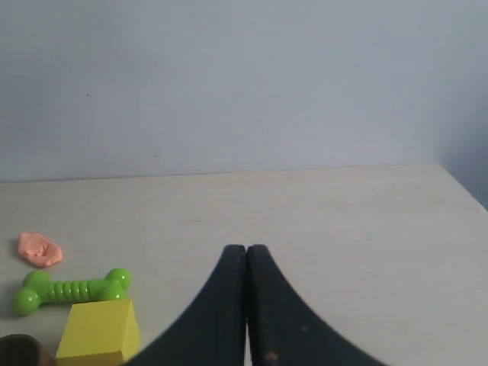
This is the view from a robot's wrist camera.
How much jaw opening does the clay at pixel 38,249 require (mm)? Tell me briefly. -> About 43 mm, judging by the image.
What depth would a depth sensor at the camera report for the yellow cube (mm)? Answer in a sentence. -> It's roughly 366 mm from the lens.
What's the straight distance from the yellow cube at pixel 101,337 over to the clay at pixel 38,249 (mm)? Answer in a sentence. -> It comes to 244 mm.
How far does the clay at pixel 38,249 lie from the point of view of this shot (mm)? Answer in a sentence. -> The camera is 546 mm from the clay at pixel 38,249.
